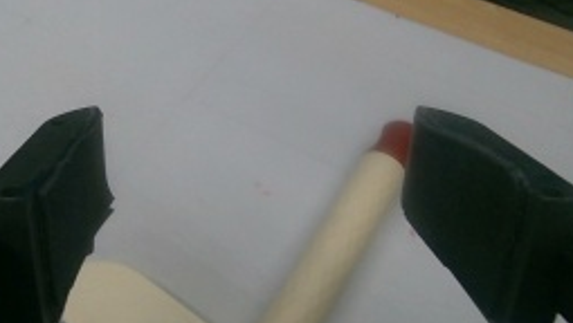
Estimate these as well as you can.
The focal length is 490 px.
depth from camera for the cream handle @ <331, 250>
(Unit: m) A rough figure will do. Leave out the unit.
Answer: 0.22
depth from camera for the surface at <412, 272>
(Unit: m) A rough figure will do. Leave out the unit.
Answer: 0.23
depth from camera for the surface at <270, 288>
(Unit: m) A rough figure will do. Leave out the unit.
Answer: 0.21
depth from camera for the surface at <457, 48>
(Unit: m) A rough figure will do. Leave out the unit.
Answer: 0.34
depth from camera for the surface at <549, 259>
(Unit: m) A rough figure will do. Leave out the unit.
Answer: 0.08
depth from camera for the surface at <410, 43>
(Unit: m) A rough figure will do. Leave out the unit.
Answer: 0.34
